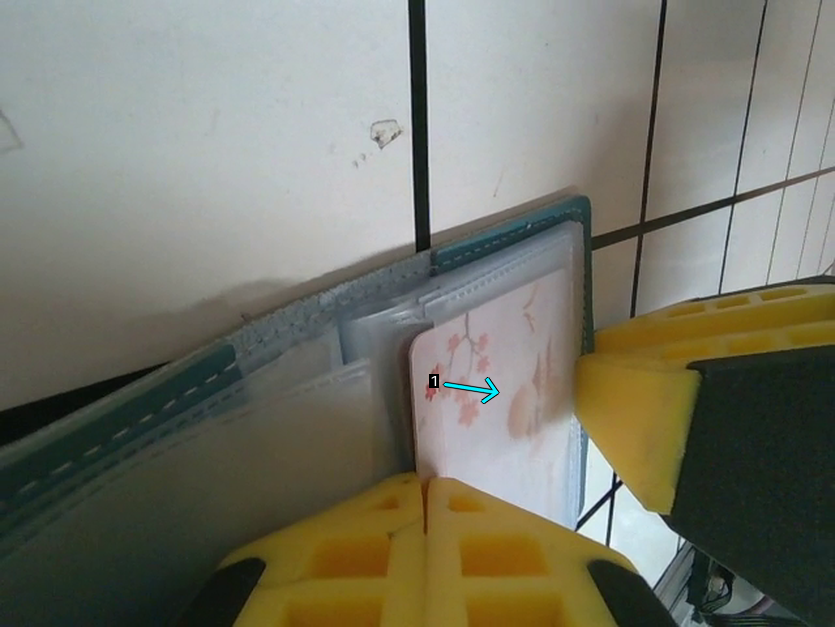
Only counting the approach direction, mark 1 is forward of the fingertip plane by 0.9 in.
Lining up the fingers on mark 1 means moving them 0.6 in to the right and 0.3 in up.
